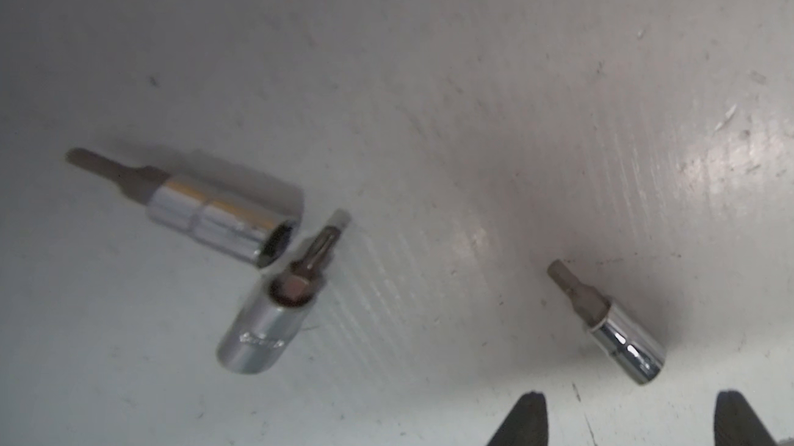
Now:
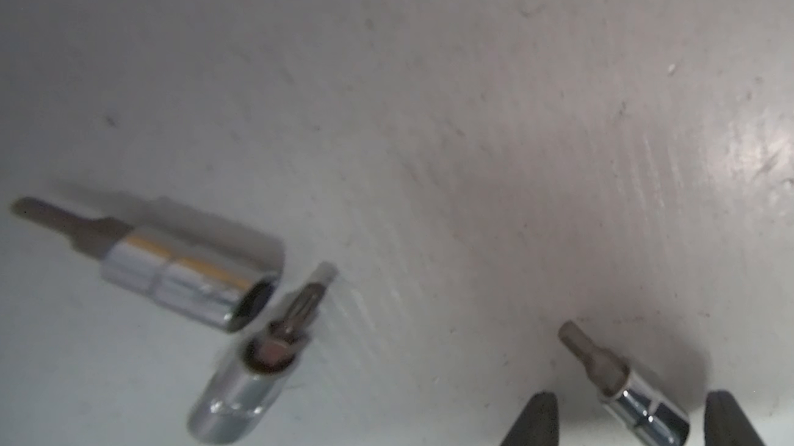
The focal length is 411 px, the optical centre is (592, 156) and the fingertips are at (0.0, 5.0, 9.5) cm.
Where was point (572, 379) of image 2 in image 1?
[560, 315]
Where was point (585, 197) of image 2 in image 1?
[569, 147]
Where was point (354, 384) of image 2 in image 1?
[365, 325]
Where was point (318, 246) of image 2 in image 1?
[333, 194]
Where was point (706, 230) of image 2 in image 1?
[675, 177]
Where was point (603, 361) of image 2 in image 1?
[587, 295]
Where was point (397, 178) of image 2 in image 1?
[404, 131]
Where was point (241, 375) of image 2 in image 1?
[266, 308]
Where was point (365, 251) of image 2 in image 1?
[375, 199]
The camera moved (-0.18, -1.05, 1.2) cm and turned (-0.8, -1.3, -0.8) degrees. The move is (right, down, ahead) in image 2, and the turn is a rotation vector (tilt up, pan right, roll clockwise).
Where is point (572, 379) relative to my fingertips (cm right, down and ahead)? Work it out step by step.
In image 1: (560, 315)
Lens distortion: small
Corrected for the turn = (560, 315) rotated by (0.8, 1.3, 0.8) degrees = (567, 308)
Disparity in y = 308 - 379 = -71 px
Pixels from centre = 308 - 156 = 152 px
Depth = (focal length * move down - pixels from centre * move ahead) / disparity = (411 * (-1.05) - 152 * 1.2) / (-71) = (-431.55 - 182.4) / (-71) = -613.95 / (-71) = 8.6 cm
Right of the camera ~ -0.4 cm
Down from the camera ~ 4.4 cm
Offset = (right, down, depth) - fingertips = (-0.4, 4.4, 8.6) - (0.0, 5.0, 9.5) = (-0.4, -0.6, -0.9) cm
Between the fingers? yes
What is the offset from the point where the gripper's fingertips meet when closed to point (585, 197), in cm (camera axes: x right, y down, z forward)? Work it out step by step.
In image 1: (569, 147)
Lens distortion: small
Corrected for the turn = (569, 147) rotated by (0.8, 1.3, 0.8) degrees = (579, 141)
Disparity in y = 141 - 197 = -56 px
Pixels from centre = 141 - 156 = -15 px
Depth = (focal length * move down - pixels from centre * move ahead) / disparity = (411 * (-1.05) - (-15) * 1.2) / (-56) = (-431.55 - (-18)) / (-56) = -413.55 / (-56) = 7.4 cm
Right of the camera = (x - centre x) * depth / focal length = (585 - 592) * 7.4 / 411 = -0.1 cm
Down from the camera = (y - centre y) * depth / focal length = (197 - 156) * 7.4 / 411 = 0.7 cm
Offset = (right, down, depth) - fingertips = (-0.1, 0.7, 7.4) - (0.0, 5.0, 9.5) = (-0.1, -4.3, -2.1) cm
Between the fingers? no
